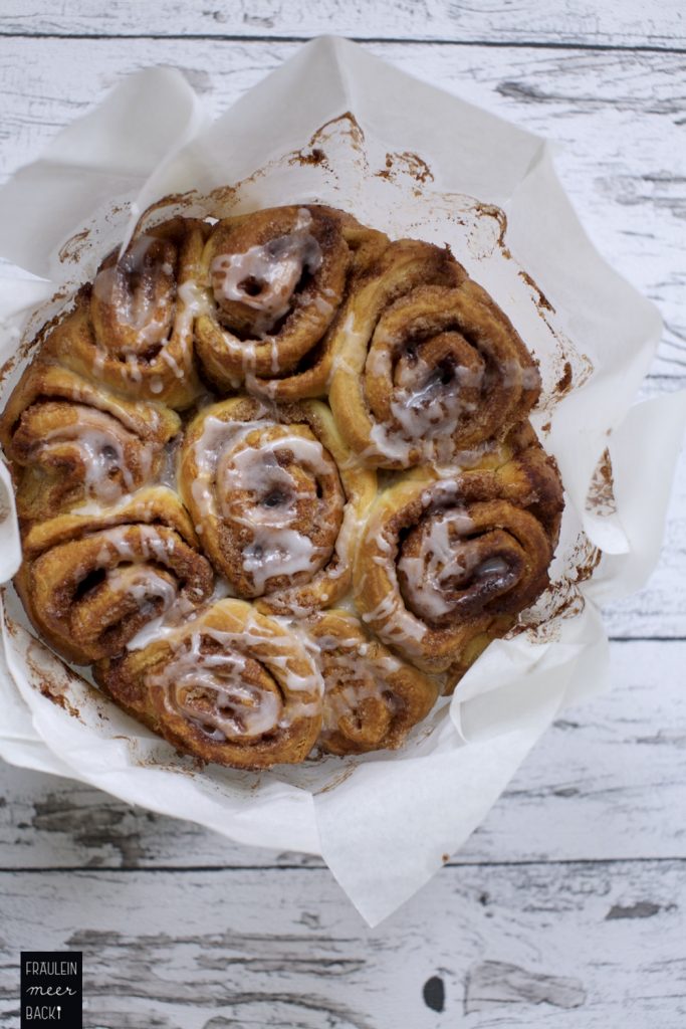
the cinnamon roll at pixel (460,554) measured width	75 mm
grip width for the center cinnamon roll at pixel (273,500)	71 mm
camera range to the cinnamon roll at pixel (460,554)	649 mm
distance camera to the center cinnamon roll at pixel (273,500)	655 mm
